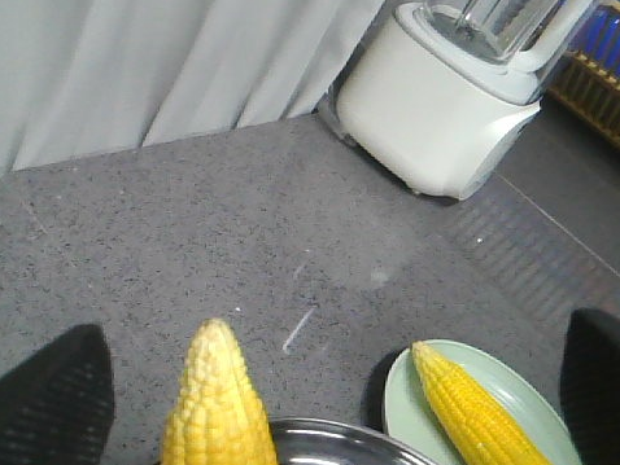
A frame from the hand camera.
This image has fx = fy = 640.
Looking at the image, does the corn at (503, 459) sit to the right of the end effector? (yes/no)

Yes

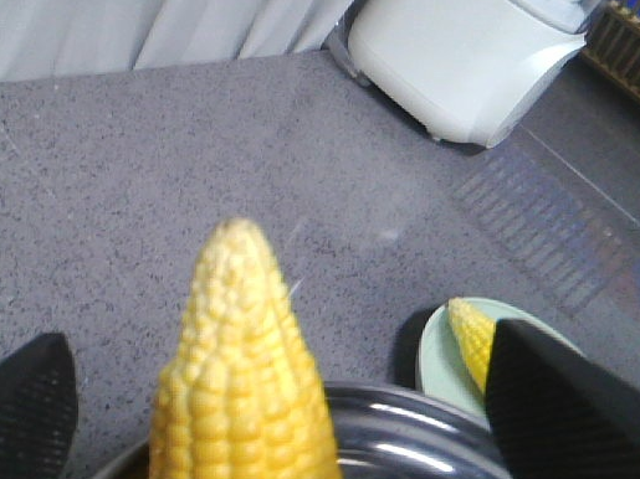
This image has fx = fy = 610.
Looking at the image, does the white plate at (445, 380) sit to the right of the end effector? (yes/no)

Yes

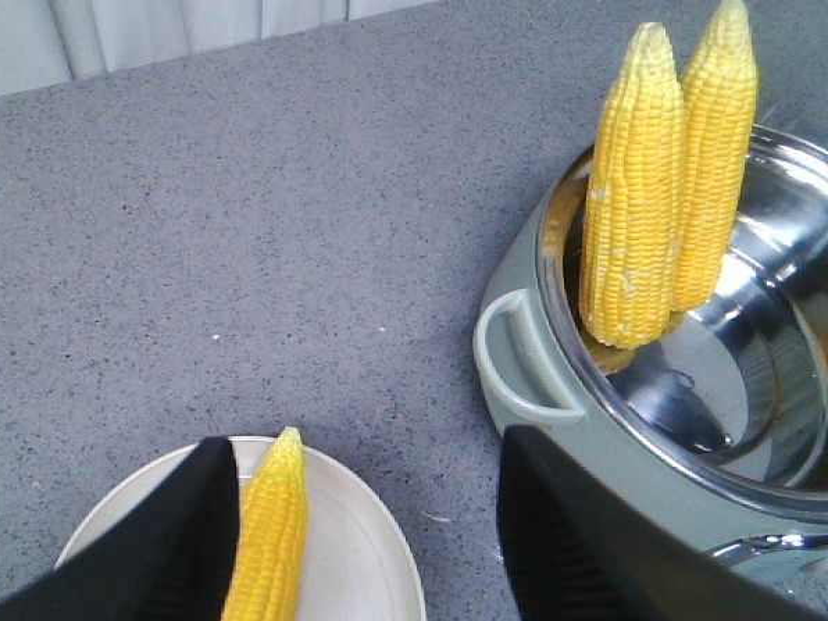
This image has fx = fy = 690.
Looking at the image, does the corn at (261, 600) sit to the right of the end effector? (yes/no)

No

